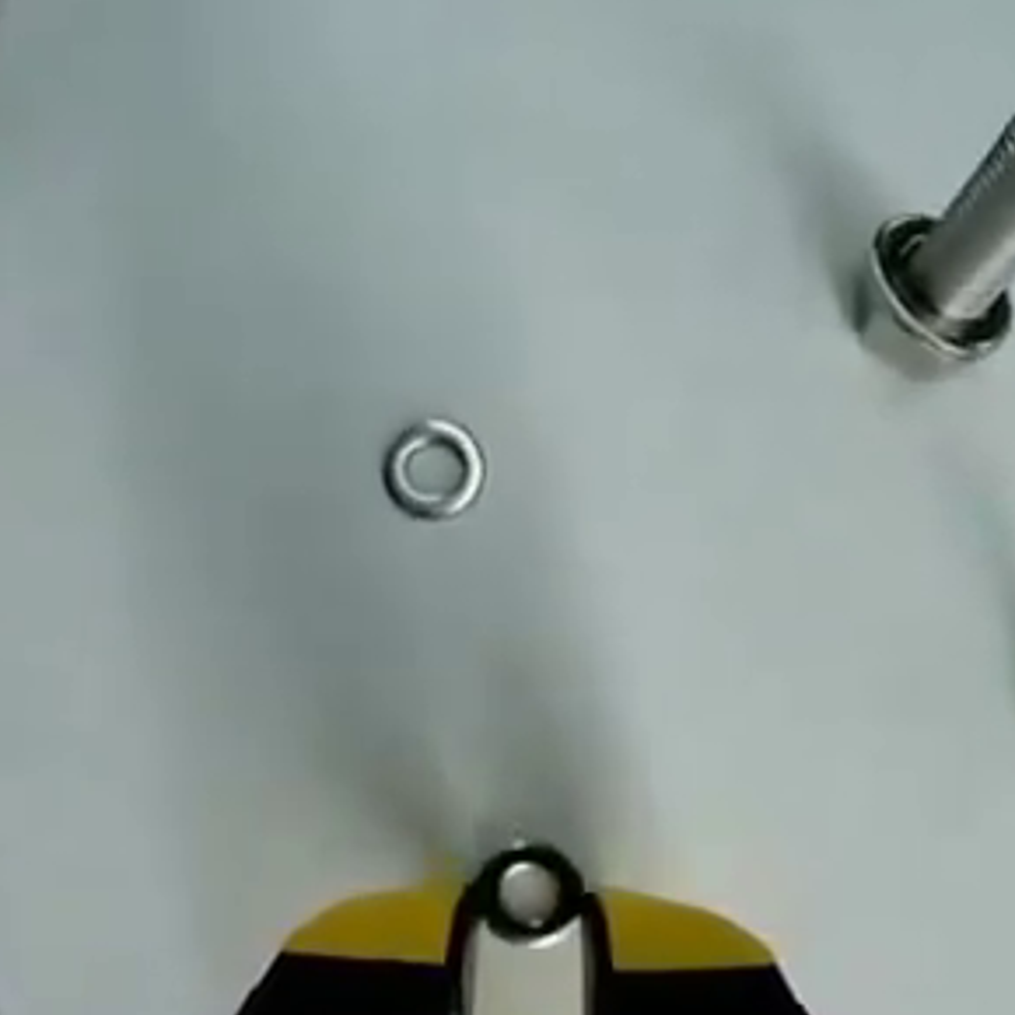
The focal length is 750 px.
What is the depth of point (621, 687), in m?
0.126
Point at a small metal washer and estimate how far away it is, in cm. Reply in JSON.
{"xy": [428, 435], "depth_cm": 13.7}
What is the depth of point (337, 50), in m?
0.164
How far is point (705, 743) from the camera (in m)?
0.123
